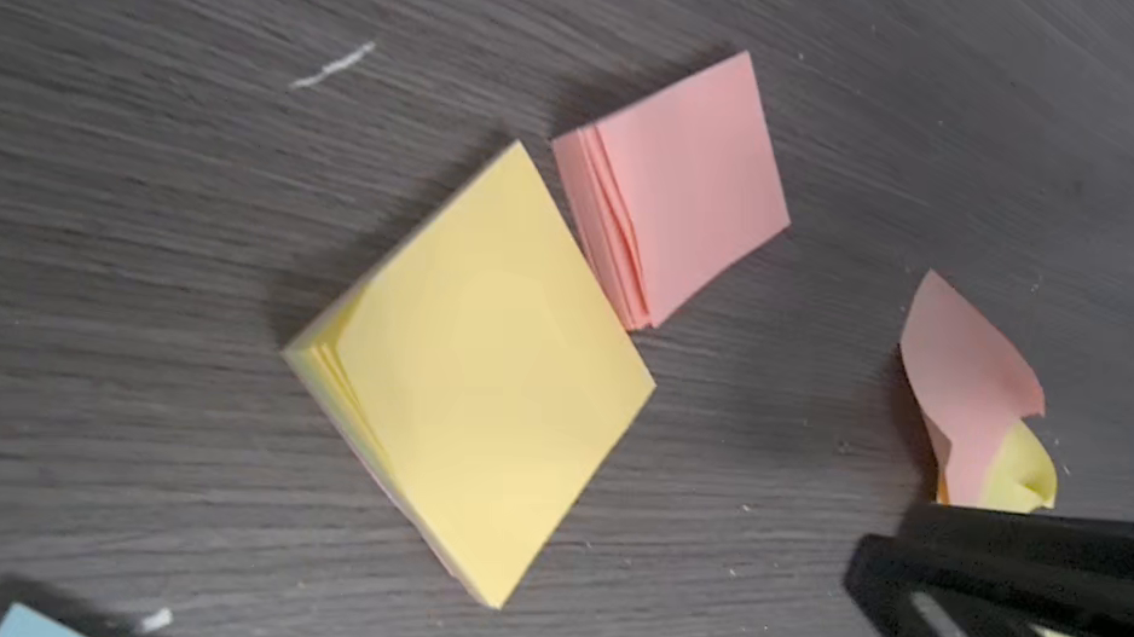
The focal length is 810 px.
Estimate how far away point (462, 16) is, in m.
0.193
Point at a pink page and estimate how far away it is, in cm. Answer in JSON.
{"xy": [970, 372], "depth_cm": 31.3}
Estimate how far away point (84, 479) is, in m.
0.152
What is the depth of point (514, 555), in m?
0.191
